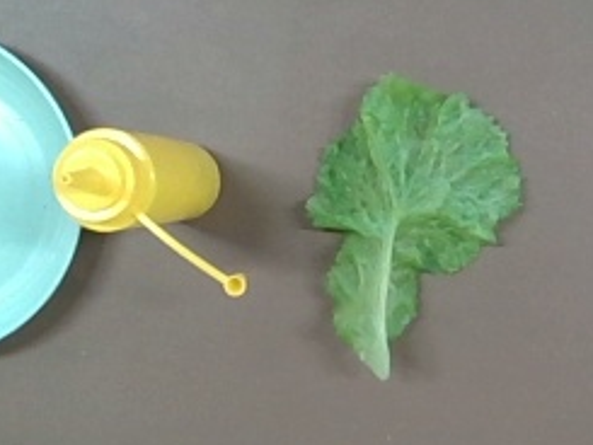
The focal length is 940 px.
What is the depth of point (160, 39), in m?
0.56
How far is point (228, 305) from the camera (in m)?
0.58
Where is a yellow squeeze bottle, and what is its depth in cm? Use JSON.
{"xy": [117, 180], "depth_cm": 41.8}
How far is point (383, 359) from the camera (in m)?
0.54
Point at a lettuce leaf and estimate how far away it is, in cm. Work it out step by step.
Location: (419, 185)
Edges: (329, 294), (476, 108)
Size in pixels = sqrt((476 - 329)**2 + (294 - 108)**2) = 237 px
Real size ~ 14.1 cm
Distance = focal length * real size / size in pixels = 940 * 14.1 / 237 = 55.9 cm
